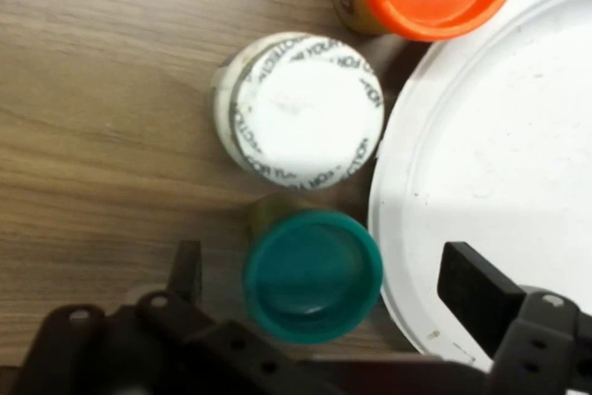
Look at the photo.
(1) Judging by the image, how wide do you think the teal-lidded jar is?
A. 5.1cm
B. 2.4cm
Solution: A
(2) Let me know the depth of the teal-lidded jar.
A. 16.3cm
B. 23.5cm
C. 48.9cm
D. 33.9cm
Solution: A
